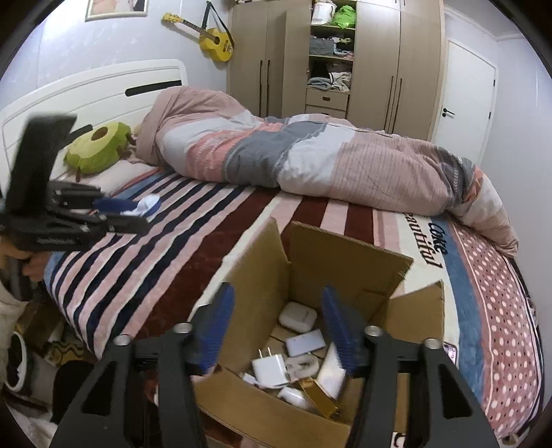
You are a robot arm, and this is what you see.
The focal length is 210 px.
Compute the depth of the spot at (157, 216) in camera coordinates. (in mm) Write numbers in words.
Five hundred thirty-two millimetres.
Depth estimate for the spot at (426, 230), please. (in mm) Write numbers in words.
Five hundred nine millimetres.
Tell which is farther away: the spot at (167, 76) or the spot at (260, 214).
The spot at (167, 76).
